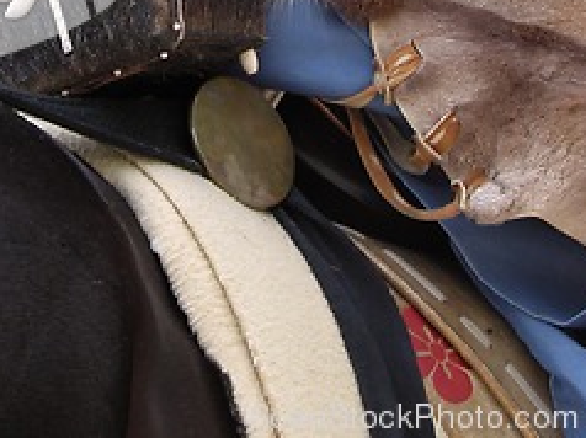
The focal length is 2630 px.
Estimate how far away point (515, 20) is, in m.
1.76
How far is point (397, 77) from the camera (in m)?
1.76
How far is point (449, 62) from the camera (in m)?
1.76
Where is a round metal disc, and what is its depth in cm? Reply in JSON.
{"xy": [242, 141], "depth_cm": 179.8}
